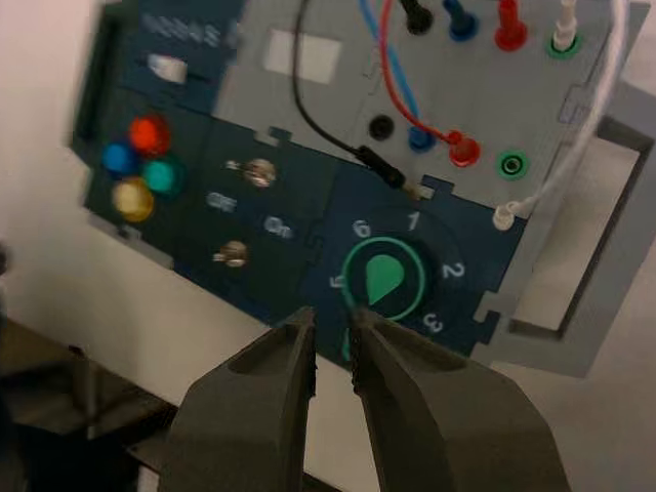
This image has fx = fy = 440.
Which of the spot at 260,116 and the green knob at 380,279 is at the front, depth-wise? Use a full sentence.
For the spot at 260,116 versus the green knob at 380,279, closer to the camera is the green knob at 380,279.
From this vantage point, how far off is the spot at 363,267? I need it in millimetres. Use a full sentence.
The camera sees the spot at 363,267 at a depth of 215 millimetres.
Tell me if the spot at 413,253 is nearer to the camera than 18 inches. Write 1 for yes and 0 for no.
1
